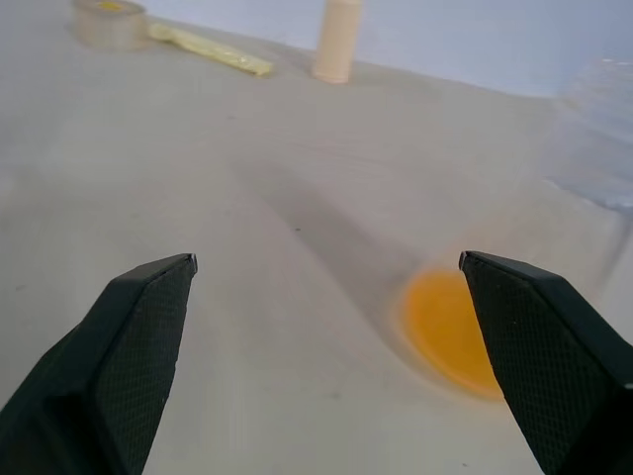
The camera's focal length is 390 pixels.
(1) Ranking point (x=547, y=391) and point (x=329, y=72) by distance from the camera, which comes out farther? Answer in a sentence.
Solution: Seen from the camera, of point (x=547, y=391) and point (x=329, y=72) the further one is point (x=329, y=72).
(2) point (x=274, y=64) vs point (x=164, y=279), which is further away
Answer in a sentence.
Solution: Of the two, point (x=274, y=64) and point (x=164, y=279), the farther is point (x=274, y=64).
(3) Tell me the distance between the camera and point (x=134, y=353). Answer in a sentence.
Solution: The camera is separated from point (x=134, y=353) by 6.6 cm.
